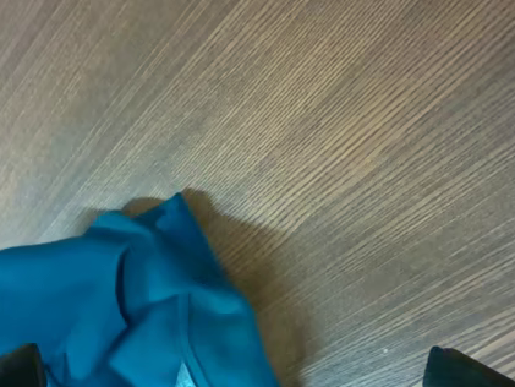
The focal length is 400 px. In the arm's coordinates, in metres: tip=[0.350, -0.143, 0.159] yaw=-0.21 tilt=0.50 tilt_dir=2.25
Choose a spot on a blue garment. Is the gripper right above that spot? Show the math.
Blue garment: at (118, 294)
Going straight down, the gripper lands at: (350, 246)
Error right in the picture ≈ -0.142 m
Error up in the picture ≈ -0.035 m
Picture right, in the arm's axes = (cos(yaw), sin(yaw)) = (cos(-0.21), sin(-0.21)) = (0.978, -0.208)
Picture up, in the arm's axes = (-sin(yaw), cos(yaw)) = (0.208, 0.978)
Move = error right × picture right + error up × picture up = -0.142 × (0.978, -0.208) + (-0.035) × (0.208, 0.978) = (-0.146, -0.005) m
Target = tip + move = (0.350, -0.143) + (-0.146, -0.005) = (0.204, -0.148) m
Distance to move = √((-0.146)² + (-0.005)²) = 0.146 m
Lined up (within 0.02 m)? 0.146 ≥ 0.02, so no
